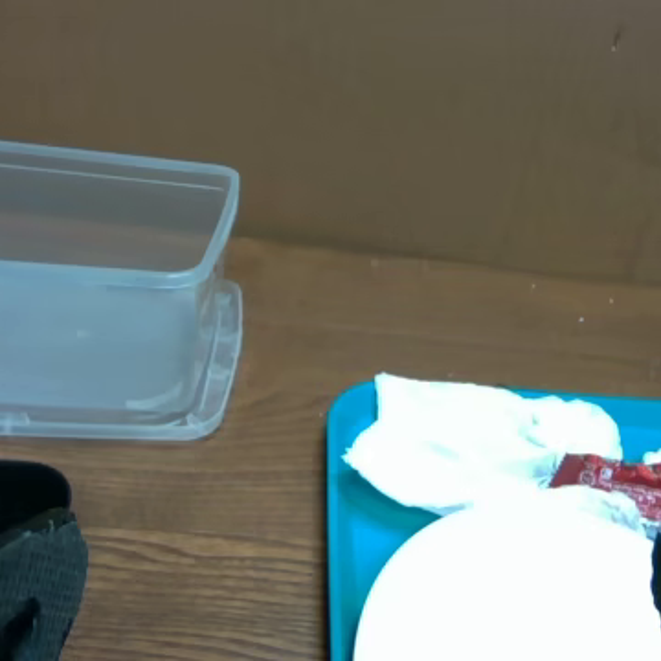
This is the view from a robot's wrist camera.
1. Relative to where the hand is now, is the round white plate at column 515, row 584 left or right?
Right
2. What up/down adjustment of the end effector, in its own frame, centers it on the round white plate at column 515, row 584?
Down: 15.6 cm
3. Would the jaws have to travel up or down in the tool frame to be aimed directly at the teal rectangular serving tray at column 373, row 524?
Down
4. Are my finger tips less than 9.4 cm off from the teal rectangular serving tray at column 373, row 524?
No
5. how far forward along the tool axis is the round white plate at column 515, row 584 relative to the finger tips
Approx. 12.7 cm
